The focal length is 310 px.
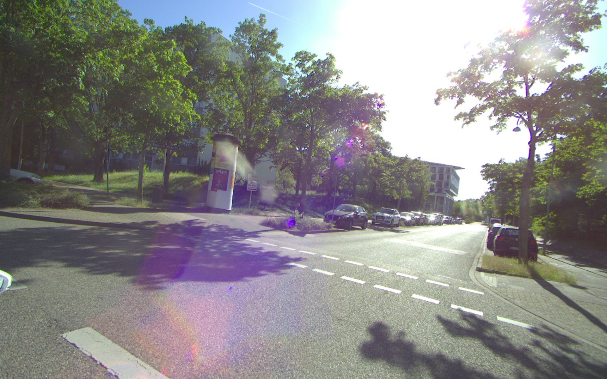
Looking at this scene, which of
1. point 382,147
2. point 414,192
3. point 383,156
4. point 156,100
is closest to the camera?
point 156,100

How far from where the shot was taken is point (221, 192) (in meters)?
16.7

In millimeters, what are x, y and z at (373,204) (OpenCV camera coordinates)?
(12193, 1117, 55736)

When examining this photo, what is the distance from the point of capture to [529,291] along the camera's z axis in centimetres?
758

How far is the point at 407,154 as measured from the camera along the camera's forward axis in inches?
1317

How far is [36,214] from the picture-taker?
30.8ft

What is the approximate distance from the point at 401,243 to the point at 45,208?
1448 cm

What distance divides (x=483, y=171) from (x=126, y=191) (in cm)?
3045

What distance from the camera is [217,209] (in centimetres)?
1668

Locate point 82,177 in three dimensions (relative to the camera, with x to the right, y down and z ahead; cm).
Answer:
(-2252, -206, 3165)

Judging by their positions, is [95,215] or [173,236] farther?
[95,215]

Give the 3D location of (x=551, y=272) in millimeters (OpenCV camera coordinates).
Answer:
(7647, 2220, 9676)

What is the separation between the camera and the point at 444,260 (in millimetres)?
11498

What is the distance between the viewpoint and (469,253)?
15129mm

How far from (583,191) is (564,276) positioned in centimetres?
1000

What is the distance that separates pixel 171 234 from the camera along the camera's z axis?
9502 millimetres

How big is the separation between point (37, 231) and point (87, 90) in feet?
19.9

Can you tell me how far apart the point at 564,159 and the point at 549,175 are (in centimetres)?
128

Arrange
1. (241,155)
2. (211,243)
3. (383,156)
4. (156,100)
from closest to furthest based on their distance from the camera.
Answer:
(211,243), (156,100), (241,155), (383,156)

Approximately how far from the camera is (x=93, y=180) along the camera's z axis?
26.1m

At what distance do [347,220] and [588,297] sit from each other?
41.3 ft

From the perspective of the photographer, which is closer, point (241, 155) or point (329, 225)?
point (329, 225)
